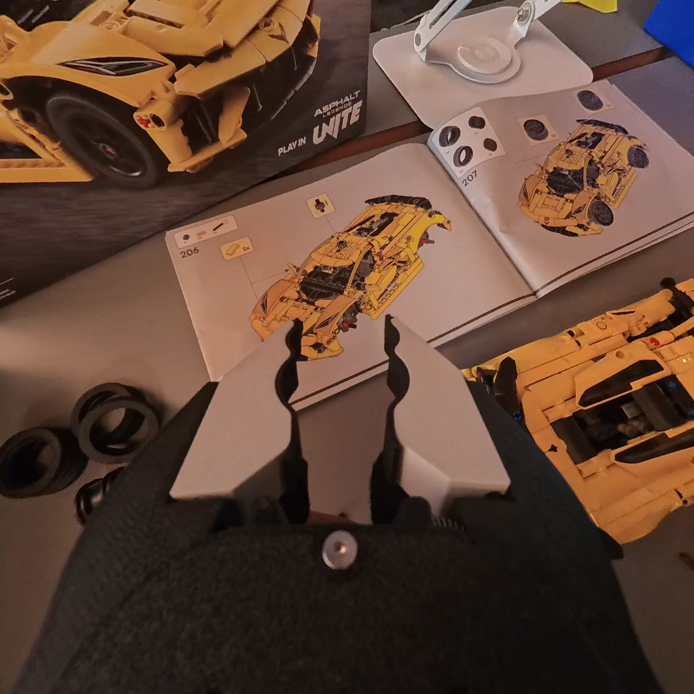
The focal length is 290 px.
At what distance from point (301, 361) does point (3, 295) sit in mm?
238

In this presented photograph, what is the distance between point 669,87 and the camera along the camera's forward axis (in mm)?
341

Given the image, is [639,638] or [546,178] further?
[546,178]

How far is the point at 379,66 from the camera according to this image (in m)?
0.339

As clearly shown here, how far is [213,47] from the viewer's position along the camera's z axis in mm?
185

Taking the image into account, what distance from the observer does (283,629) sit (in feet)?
0.135

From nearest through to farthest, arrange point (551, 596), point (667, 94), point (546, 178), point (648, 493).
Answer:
point (551, 596)
point (648, 493)
point (546, 178)
point (667, 94)

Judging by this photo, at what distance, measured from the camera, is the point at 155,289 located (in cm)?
24.6

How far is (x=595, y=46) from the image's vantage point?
362 millimetres

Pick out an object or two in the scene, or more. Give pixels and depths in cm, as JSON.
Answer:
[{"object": "yellow car model", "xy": [600, 413], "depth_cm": 18.3}, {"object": "open instruction booklet", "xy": [469, 262], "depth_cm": 24.3}, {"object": "tabletop", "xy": [94, 338], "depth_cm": 23.1}]

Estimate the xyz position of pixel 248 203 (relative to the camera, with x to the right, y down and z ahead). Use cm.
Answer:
(-9.3, -13.6, 27.6)

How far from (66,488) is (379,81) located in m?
0.480

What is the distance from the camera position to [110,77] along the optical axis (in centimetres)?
17.0

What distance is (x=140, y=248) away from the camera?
0.844ft

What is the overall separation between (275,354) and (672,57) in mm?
613

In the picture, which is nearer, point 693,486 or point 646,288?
point 693,486

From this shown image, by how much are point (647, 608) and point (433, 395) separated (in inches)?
9.53

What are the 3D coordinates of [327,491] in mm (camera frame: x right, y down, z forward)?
(-14, 100, 201)
